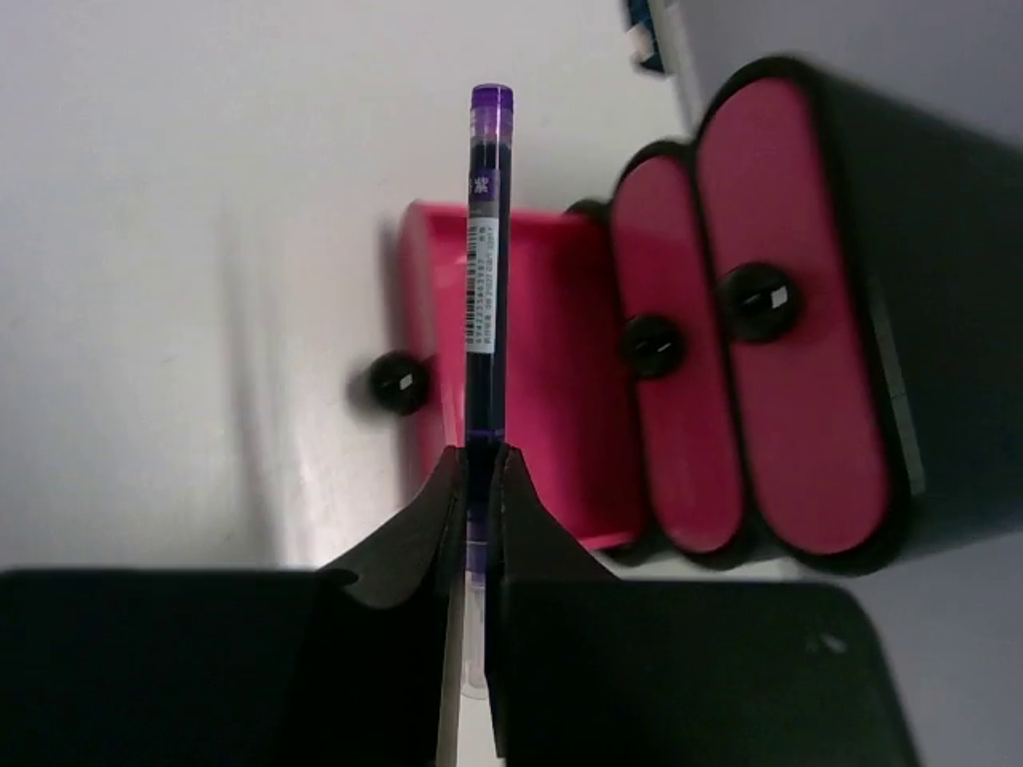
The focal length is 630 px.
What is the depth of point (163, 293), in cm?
26.9
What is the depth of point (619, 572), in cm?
32.5
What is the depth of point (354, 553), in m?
0.084
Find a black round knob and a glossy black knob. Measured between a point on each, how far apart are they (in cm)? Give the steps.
Black round knob: at (758, 296), depth ≈ 21.9 cm
Glossy black knob: at (651, 339), depth ≈ 26.7 cm
Gap across the image ≈ 2.9 cm
Depth gap = 26.7 − 21.9 = 4.8 cm
Straight-line distance = √(gap across the image² + depth gap²) = √(2.9² + 4.8²) = 5.6 cm
